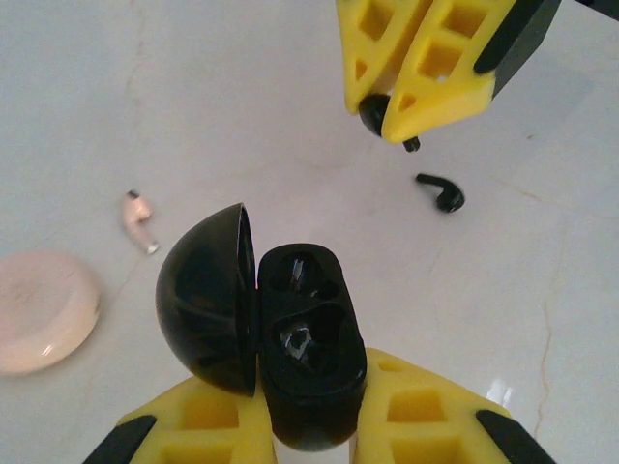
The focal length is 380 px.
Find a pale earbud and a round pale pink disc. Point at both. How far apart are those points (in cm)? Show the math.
Pale earbud: at (136, 210), depth: about 18.2 cm
Round pale pink disc: at (48, 289), depth: about 14.7 cm
Difference across the image: about 3.8 cm
Depth difference = 18.2 - 14.7 = 3.5 cm
Straight-line distance = sqrt(difference across the image^2 + depth difference^2) = sqrt(3.8^2 + 3.5^2) = 5.2 cm
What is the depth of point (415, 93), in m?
0.117
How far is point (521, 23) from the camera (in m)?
0.097
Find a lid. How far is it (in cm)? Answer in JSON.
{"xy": [207, 313], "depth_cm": 6.4}
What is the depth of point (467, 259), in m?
0.210
